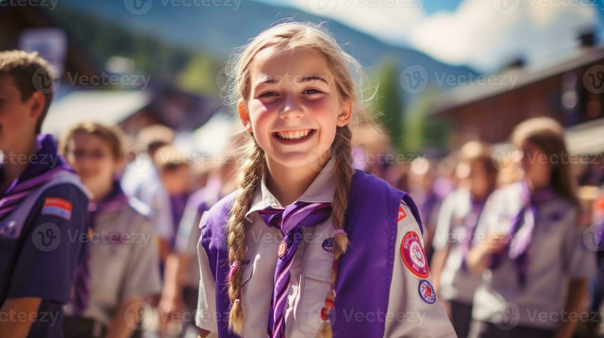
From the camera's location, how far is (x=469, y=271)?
4.02 m

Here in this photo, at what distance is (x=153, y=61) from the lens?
72.1m

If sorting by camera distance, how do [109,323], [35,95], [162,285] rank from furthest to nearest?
[162,285], [109,323], [35,95]

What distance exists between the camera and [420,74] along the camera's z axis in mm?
4434

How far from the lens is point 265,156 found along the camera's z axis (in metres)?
1.87

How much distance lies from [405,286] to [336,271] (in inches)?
9.6

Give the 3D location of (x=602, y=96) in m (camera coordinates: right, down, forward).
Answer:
(12.66, -3.07, 17.92)

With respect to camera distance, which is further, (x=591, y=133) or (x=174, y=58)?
(x=174, y=58)

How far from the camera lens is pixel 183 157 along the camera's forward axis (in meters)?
5.71

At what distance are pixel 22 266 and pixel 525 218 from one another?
3.23 m

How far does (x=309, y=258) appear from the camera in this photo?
1.50 metres

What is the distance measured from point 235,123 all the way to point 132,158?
162 inches

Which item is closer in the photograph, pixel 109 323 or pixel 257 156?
pixel 257 156

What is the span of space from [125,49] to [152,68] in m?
4.81

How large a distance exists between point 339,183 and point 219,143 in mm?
12719

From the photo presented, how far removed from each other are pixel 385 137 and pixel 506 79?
2445 centimetres

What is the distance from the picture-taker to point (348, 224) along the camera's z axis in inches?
58.8

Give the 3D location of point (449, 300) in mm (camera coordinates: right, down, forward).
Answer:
(1460, 1298, 4195)

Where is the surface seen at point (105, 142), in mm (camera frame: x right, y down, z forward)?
(-1612, -216, 3479)

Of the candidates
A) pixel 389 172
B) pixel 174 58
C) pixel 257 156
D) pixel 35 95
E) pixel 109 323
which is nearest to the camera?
pixel 257 156

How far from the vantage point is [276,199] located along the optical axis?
1697 mm

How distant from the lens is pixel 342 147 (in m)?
1.77

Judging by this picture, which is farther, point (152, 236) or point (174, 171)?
point (174, 171)
